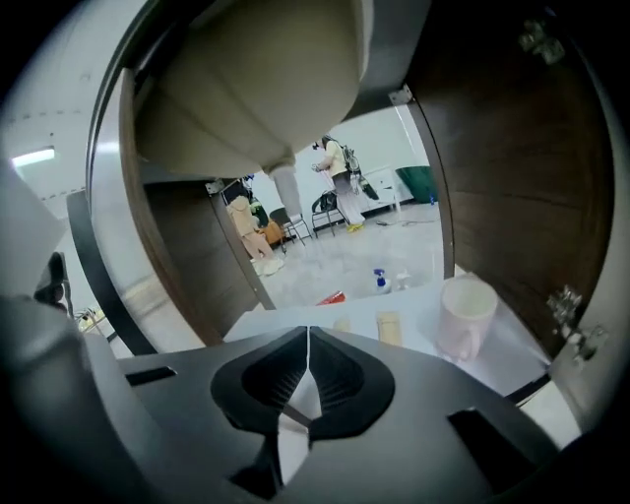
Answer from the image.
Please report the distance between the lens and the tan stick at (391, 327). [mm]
257 mm
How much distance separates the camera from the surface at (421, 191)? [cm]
207.9 cm
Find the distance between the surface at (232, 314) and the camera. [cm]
48.3 cm
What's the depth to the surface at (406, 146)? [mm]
2388 mm
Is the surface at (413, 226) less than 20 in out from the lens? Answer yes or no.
no
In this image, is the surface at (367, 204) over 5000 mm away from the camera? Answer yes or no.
no
